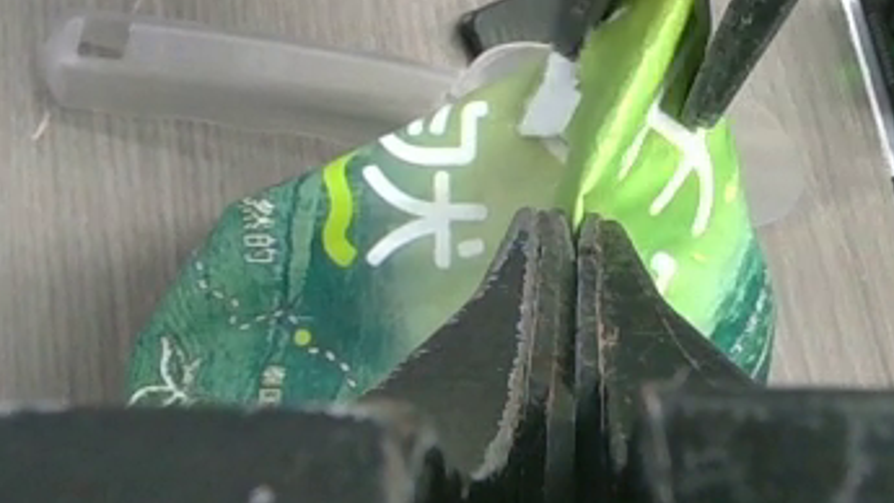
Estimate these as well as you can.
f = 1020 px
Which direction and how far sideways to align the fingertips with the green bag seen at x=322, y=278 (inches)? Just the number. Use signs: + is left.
1.7
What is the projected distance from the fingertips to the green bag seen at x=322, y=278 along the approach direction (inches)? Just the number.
0.4
